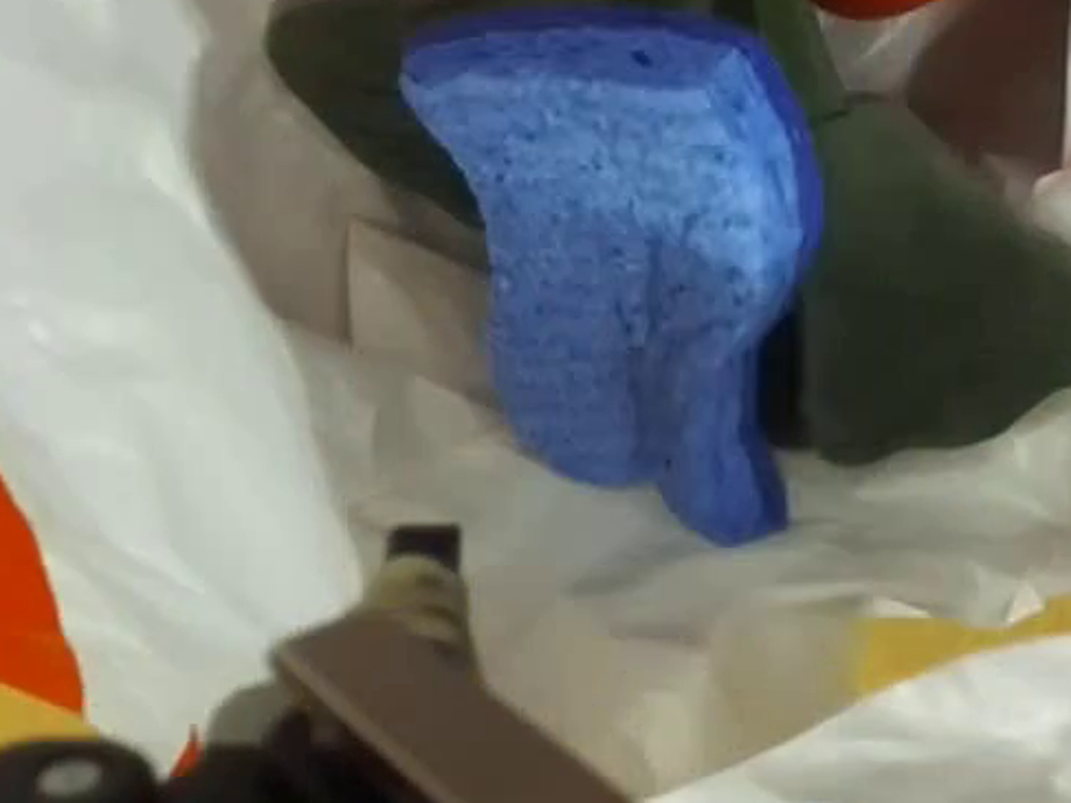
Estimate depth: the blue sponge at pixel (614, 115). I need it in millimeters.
~267 millimeters.
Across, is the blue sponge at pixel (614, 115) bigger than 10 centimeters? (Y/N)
N.
